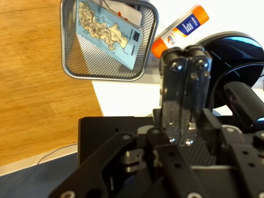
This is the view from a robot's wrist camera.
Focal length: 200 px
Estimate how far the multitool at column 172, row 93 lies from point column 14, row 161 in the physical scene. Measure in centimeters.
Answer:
Roughly 188 centimeters in a straight line.
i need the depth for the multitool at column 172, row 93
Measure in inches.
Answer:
Estimated at 6 inches.
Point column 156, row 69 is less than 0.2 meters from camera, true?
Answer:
no
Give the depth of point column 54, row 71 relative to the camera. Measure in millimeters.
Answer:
Looks like 1207 millimeters.
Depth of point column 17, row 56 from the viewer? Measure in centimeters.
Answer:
111 centimeters from the camera.
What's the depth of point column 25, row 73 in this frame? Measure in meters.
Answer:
It's 1.19 meters away.
